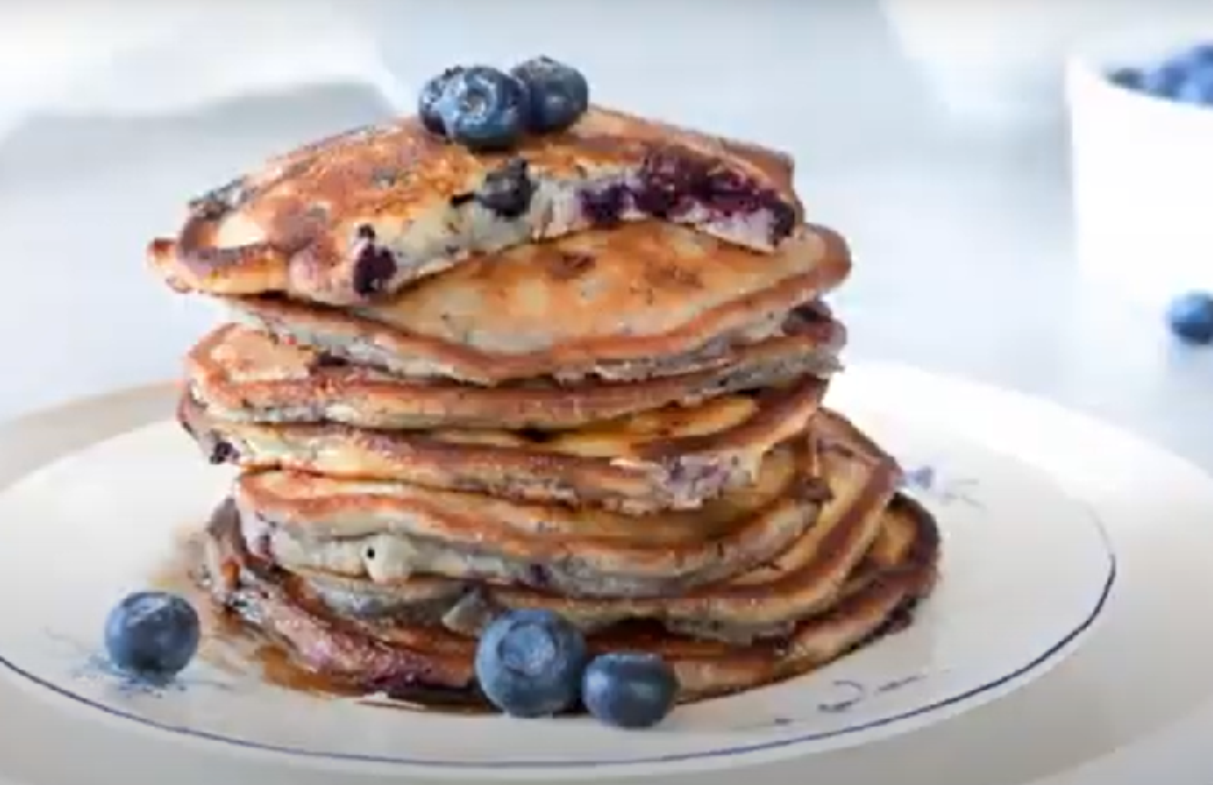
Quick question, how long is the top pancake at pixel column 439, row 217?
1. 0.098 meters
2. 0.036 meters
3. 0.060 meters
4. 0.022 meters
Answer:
1.
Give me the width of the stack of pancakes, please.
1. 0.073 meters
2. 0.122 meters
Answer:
2.
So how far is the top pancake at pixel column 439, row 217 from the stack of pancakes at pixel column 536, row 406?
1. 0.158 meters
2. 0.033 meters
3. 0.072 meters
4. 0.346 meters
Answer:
2.
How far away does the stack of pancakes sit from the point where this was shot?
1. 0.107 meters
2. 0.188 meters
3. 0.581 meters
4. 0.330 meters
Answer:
3.
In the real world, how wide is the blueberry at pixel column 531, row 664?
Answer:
0.016 meters.
